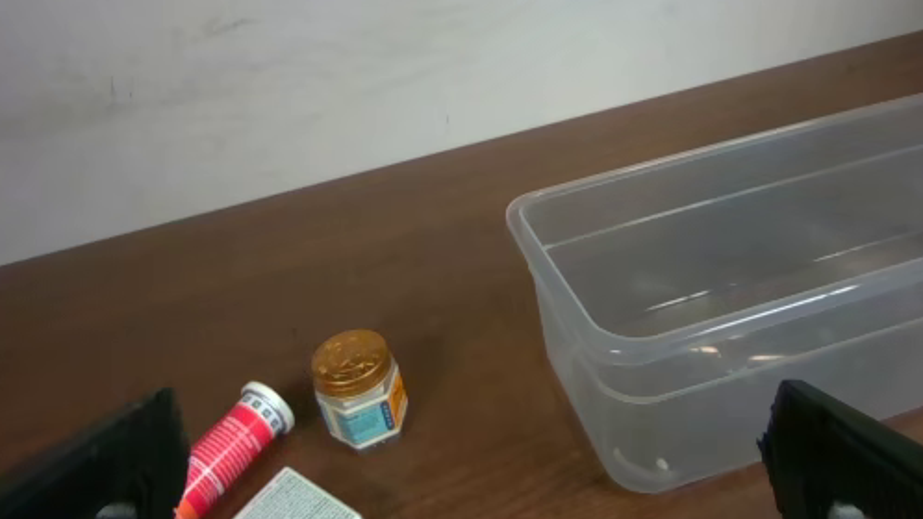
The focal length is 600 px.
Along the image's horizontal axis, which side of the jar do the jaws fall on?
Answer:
right
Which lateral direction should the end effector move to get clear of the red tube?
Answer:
right
